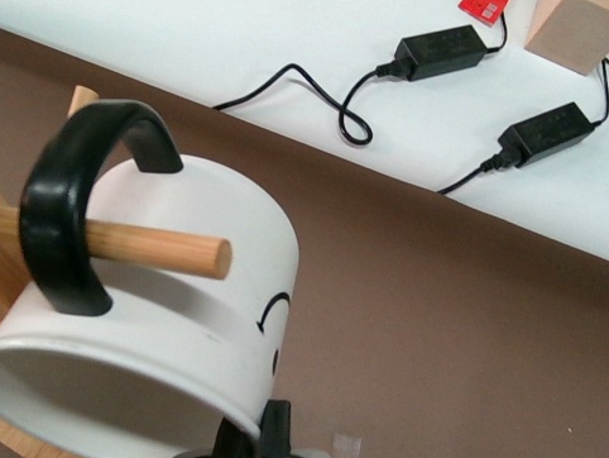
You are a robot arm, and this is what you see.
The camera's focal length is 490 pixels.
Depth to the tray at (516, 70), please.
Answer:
I'd need a view that shows the tray, and this one doesn't.
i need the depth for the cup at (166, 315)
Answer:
12.4 centimetres
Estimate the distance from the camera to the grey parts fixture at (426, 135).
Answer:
I don't see the grey parts fixture anywhere in the frame.
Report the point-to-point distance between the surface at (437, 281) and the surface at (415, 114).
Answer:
21.0 centimetres
